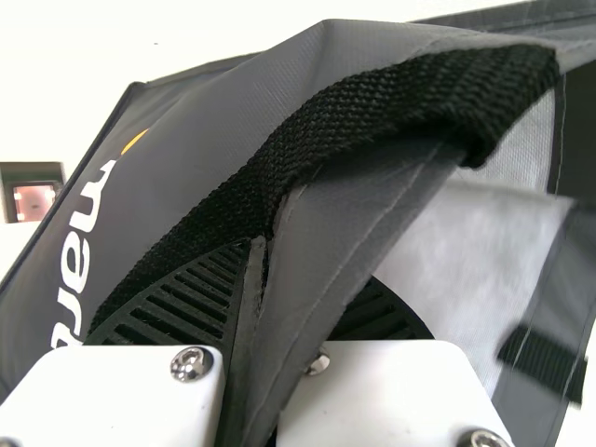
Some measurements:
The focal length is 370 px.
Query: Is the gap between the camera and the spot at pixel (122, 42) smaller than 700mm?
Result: yes
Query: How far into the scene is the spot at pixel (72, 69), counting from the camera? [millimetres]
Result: 476mm
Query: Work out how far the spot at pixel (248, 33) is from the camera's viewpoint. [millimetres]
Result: 645mm
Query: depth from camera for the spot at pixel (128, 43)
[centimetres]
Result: 52.0cm
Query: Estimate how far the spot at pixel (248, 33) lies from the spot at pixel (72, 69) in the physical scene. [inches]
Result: 11.8in
